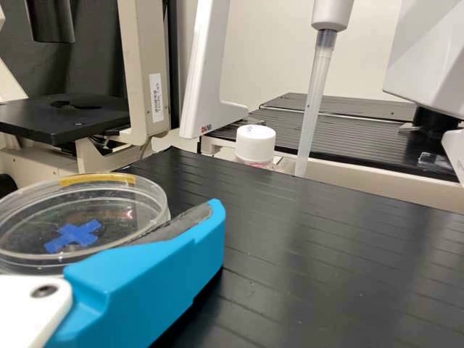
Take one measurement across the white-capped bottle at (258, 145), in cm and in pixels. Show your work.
Physical size ≈ 4.0 cm
Edges: (235, 143), (274, 147)
Apparent size = √((274 - 235)² + (147 - 143)²) = 39 px
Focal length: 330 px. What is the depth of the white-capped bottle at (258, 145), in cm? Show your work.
Depth = focal length · physical size / apparent size = 330 · 4.0 / 39 = 33.8 cm
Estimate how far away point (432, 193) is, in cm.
31.9
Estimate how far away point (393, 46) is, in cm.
58.5
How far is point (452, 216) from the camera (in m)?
0.23
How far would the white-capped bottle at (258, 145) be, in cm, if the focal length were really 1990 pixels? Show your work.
Depth = focal length · physical size / apparent size = 1990 · 4.0 / 39 = 204.1 cm
